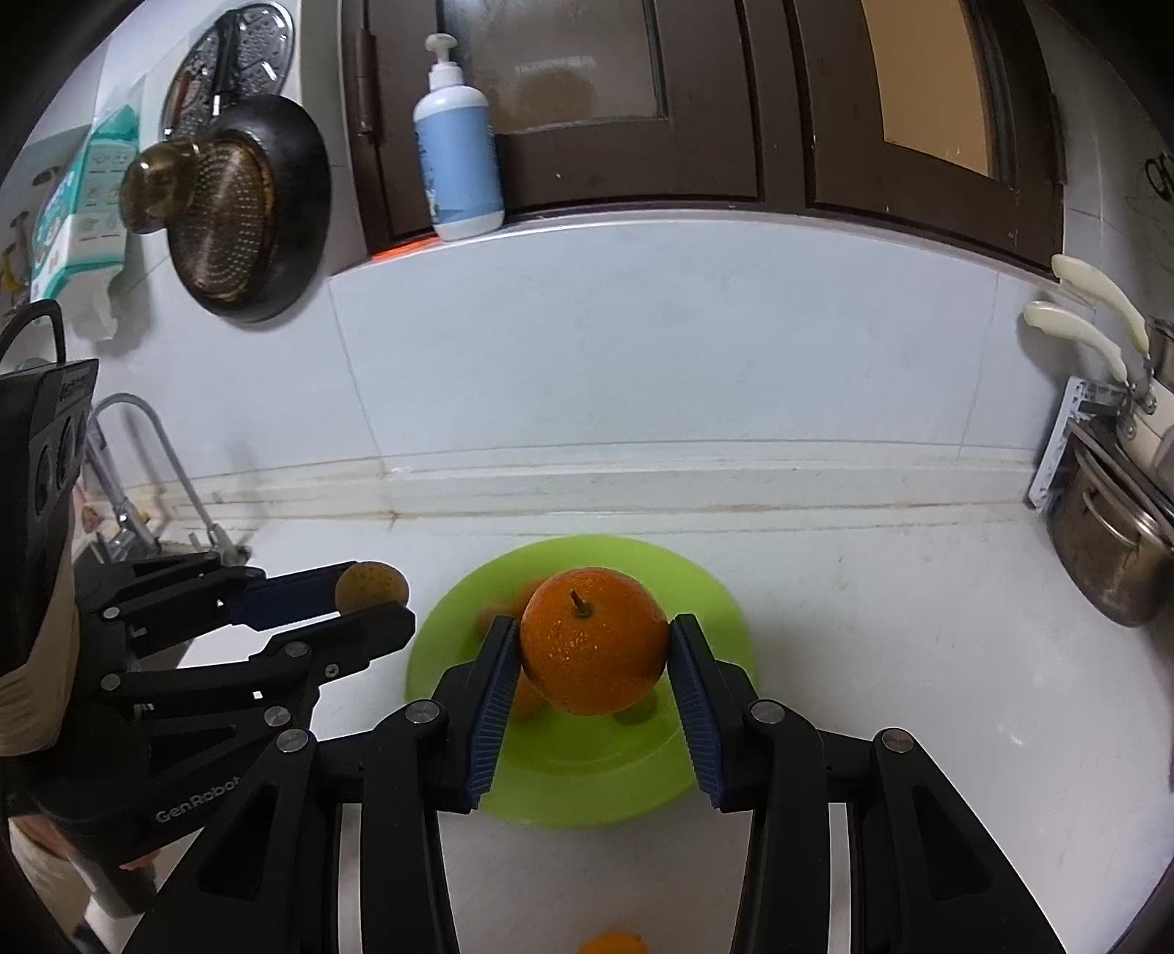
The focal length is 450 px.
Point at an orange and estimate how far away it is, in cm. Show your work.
Location: (593, 627)
Opposite edges: (520, 641), (668, 641)
Size in the image = 668 − 520 = 148 px
Real size ≈ 3.5 cm
Distance = focal length × real size / size in the image = 450 × 3.5 / 148 = 10.6 cm
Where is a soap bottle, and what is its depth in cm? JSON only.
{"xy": [454, 137], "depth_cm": 23.7}
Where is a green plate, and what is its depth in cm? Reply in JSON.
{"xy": [564, 770], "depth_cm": 21.7}
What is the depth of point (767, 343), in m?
0.314
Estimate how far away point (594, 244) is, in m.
0.283
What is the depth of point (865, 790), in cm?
5.6
